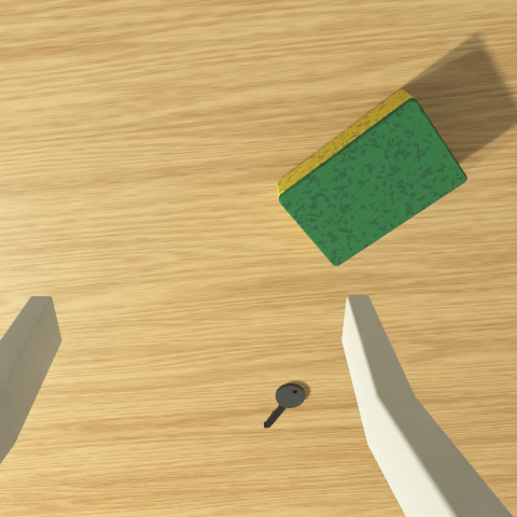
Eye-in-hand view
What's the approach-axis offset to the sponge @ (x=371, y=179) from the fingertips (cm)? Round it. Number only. 19
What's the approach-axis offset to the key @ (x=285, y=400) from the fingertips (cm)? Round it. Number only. 20
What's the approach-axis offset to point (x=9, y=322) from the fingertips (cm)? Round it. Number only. 21
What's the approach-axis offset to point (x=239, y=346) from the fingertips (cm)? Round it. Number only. 21
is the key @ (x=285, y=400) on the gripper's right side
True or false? True
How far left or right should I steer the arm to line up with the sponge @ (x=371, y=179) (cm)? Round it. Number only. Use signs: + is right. +8
